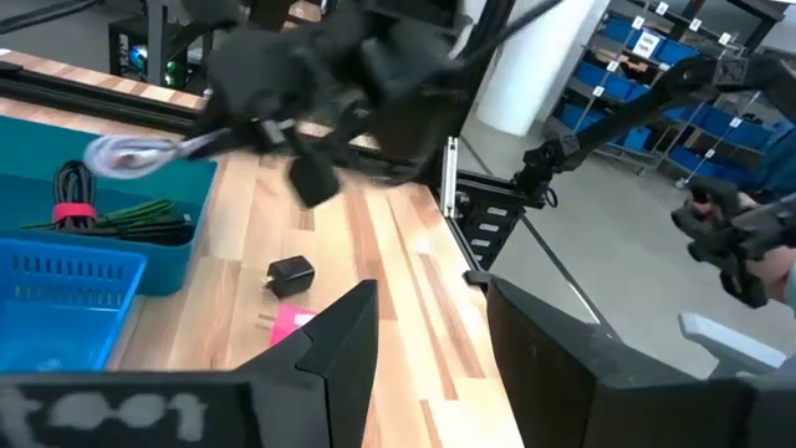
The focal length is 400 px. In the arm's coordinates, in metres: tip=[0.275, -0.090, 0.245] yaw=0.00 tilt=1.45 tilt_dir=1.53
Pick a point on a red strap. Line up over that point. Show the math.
Red strap: pixel (75, 212)
Spot straight below the gripper: below the image
Error right in the image: about -0.273 m
Error up in the image: about 0.255 m
Image right, in the arm's axes = (cos(yaw), sin(yaw)) = (cos(0.00), sin(0.00)) = (1.000, 0.000)
Image up, in the arm's axes = (-sin(yaw), cos(yaw)) = (0.000, 1.000)
Move = error right * image right + error up * image up = -0.273 * (1.000, 0.000) + 0.255 * (0.000, 1.000) = (-0.273, 0.255) m
Target = tip + move = (0.275, -0.090) + (-0.273, 0.255) = (0.002, 0.165) m
Distance to move = sqrt((-0.273)^2 + 0.255^2) = 0.374 m
Lined up to begin with (within 0.02 m)? 0.374 >= 0.02, so no
